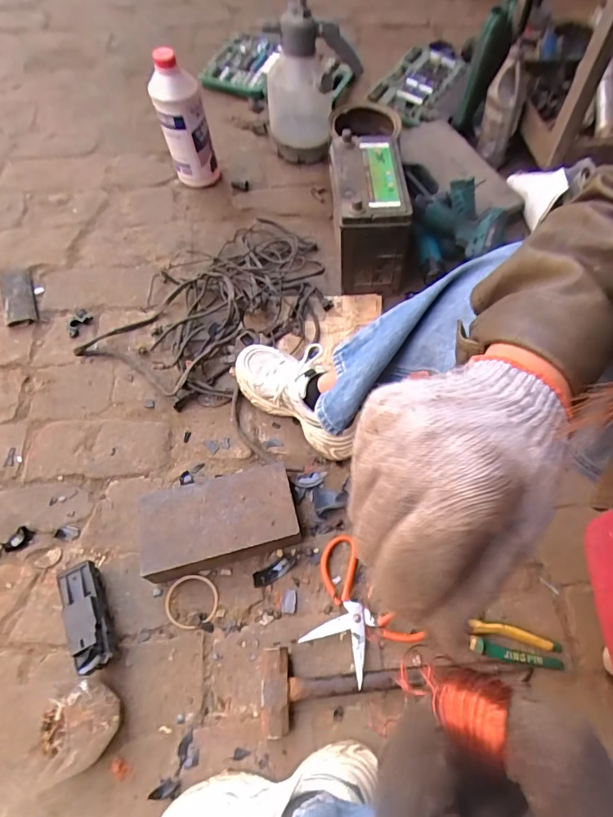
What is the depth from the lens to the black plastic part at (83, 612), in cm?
61.2
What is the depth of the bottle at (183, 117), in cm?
83.8
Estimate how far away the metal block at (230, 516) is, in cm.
67.3
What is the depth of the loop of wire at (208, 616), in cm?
64.9
